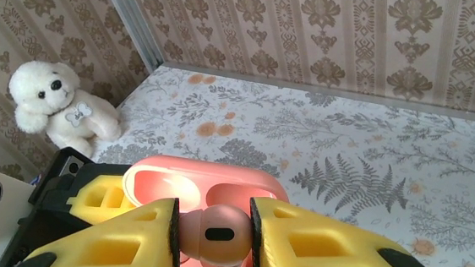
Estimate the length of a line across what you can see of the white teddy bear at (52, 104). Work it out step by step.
True size ≈ 20.2 cm
Edge pixels: (15, 71), (90, 138)
Size in pixels = √((90 - 15)² + (138 - 71)²) = 101 px
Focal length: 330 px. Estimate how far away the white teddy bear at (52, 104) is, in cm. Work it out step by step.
Depth = focal length · true size / size in pixels = 330 · 20.2 / 101 = 66.0 cm
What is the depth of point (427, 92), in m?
0.552
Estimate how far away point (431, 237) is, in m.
0.395
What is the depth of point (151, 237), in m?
0.069
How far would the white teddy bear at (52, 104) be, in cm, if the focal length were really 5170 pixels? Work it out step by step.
Depth = focal length · true size / size in pixels = 5170 · 20.2 / 101 = 1034.0 cm
